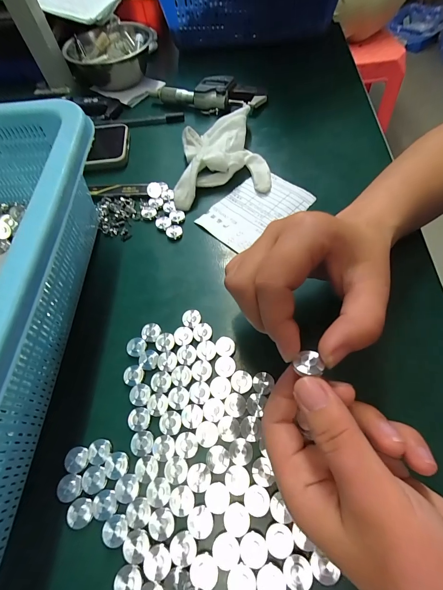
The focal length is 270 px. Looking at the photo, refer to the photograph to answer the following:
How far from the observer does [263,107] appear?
1.167 ft

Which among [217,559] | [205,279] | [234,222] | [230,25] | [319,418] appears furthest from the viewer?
[230,25]

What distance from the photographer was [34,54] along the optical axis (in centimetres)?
40.3

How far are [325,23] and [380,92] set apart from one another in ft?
2.92

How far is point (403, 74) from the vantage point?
106.6 cm

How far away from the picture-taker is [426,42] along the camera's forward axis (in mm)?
1931

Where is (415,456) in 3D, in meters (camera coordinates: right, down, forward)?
(0.085, 0.071, 0.120)

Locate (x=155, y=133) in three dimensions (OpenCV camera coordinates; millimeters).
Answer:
(-87, -213, 363)

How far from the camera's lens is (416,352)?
21.1 centimetres

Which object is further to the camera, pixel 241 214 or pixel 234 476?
pixel 241 214

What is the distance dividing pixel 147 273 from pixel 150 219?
65mm

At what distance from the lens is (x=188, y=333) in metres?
0.22

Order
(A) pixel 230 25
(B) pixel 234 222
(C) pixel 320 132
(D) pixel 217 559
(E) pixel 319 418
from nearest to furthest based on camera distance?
(E) pixel 319 418
(D) pixel 217 559
(B) pixel 234 222
(C) pixel 320 132
(A) pixel 230 25

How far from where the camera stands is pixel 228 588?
0.486ft

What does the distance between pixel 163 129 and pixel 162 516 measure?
16.04 inches

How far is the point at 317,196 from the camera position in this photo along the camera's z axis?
0.28 metres

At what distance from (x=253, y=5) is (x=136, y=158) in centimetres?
27.6

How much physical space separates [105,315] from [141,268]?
5.5 centimetres

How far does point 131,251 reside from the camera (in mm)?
271

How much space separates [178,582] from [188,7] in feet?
2.09

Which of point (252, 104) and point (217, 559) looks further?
point (252, 104)

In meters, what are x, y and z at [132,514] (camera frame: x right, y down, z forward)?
(-0.054, 0.133, 0.166)

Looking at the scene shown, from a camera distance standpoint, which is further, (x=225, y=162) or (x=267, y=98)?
(x=267, y=98)
